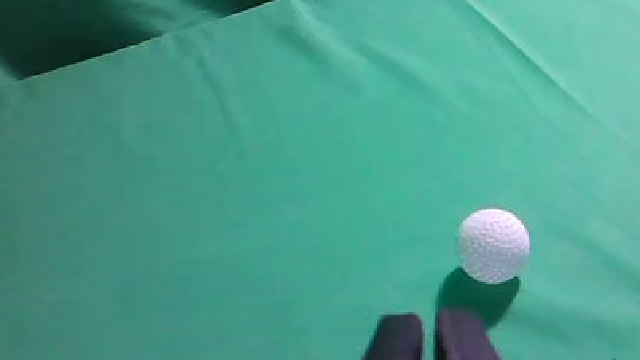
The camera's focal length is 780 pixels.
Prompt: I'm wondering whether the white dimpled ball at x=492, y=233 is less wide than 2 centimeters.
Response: no

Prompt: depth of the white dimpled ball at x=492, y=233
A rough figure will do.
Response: 0.41 meters

